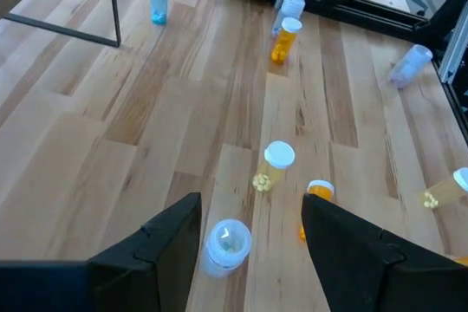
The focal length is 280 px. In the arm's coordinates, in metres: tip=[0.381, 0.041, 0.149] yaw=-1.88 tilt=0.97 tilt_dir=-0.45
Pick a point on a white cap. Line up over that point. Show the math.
White cap: at (467, 178)
Where the gripper would land: (206, 287)
Offset right in the picture ≈ 0.262 m
Offset up in the picture ≈ 0.101 m
Picture right, in the arm's axes = (cos(yaw), sin(yaw)) = (cos(-1.88), sin(-1.88)) = (-0.304, -0.953)
Picture up, in the arm's axes = (-sin(yaw), cos(yaw)) = (0.953, -0.304)
Move = offset right · picture right + offset up · picture up = 0.262 · (-0.304, -0.953) + 0.101 · (0.953, -0.304) = (0.017, -0.280) m
New position = tip + move = (0.381, 0.041) + (0.017, -0.280) = (0.398, -0.239) m
Length of the move = √(0.017² + (-0.280)²) = 0.281 m
Lined up to begin with (within 0.02 m)? 0.281 ≥ 0.02, so no
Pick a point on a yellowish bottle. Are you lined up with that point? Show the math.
Yellowish bottle: at (322, 187)
Where the gripper would land: (206, 287)
Offset right in the picture ≈ 0.113 m
Offset up in the picture ≈ 0.094 m
Picture right, in the arm's axes = (cos(yaw), sin(yaw)) = (cos(-1.88), sin(-1.88)) = (-0.304, -0.953)
Picture up, in the arm's axes = (-sin(yaw), cos(yaw)) = (0.953, -0.304)
Move = offset right · picture right + offset up · picture up = 0.113 · (-0.304, -0.953) + 0.094 · (0.953, -0.304) = (0.055, -0.136) m
New position = tip + move = (0.381, 0.041) + (0.055, -0.136) = (0.436, -0.095) m
Length of the move = √(0.055² + (-0.136)²) = 0.147 m
Lined up (within 0.02 m)? 0.147 ≥ 0.02, so no
